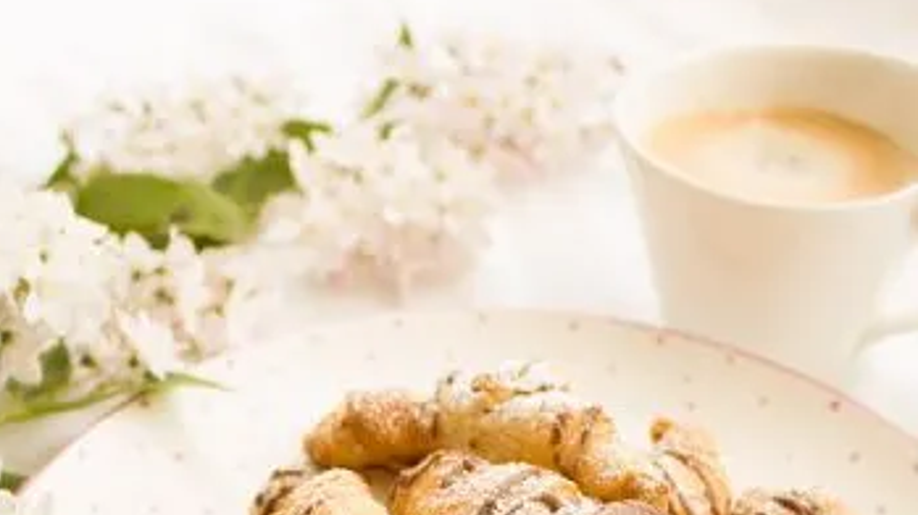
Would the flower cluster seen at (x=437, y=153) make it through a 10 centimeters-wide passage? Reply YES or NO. YES
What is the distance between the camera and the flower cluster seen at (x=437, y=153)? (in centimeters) The flower cluster seen at (x=437, y=153) has a depth from the camera of 85.5 centimeters.
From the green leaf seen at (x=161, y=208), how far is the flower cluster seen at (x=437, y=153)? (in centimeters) The estimated distance from the flower cluster seen at (x=437, y=153) to the green leaf seen at (x=161, y=208) is 7.5 centimeters.
